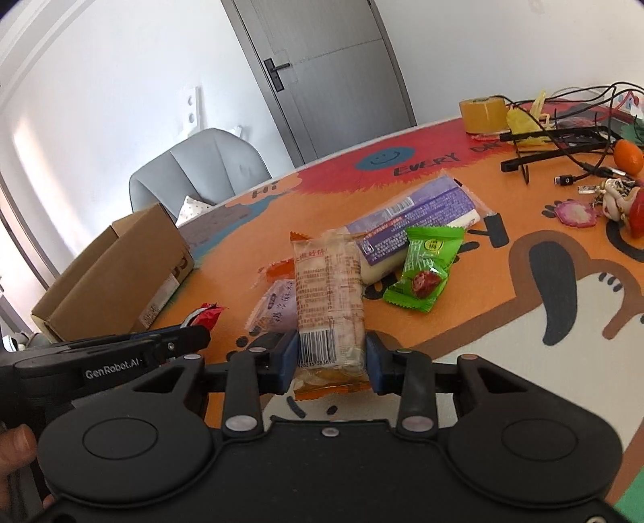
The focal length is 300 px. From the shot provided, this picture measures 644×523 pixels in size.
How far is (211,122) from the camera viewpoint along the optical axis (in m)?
1.694

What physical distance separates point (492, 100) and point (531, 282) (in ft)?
1.169

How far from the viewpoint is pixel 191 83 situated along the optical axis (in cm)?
152.3

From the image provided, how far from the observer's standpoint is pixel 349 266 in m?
0.153

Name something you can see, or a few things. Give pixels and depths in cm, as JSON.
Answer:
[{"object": "purple-and-white bar", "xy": [419, 215], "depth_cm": 22.3}, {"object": "green candy bag", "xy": [427, 268], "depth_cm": 18.6}, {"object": "long biscuit packet", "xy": [328, 300], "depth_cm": 14.6}]

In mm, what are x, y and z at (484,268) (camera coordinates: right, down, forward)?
(112, 2, 199)

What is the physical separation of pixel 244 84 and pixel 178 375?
1.979m

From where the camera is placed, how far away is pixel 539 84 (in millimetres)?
585

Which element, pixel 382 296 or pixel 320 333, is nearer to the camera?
pixel 320 333

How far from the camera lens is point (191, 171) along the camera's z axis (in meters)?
0.921

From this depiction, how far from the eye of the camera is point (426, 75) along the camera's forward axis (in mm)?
1326

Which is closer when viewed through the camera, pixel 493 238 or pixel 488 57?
pixel 493 238

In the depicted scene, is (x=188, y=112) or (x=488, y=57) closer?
(x=488, y=57)

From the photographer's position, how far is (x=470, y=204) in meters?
0.227

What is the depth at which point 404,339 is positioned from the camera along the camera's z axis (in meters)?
0.179

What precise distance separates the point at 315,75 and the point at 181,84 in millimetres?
878

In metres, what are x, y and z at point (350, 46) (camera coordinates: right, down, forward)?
(0.124, -1.386, 1.530)

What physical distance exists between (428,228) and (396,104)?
6.348 ft
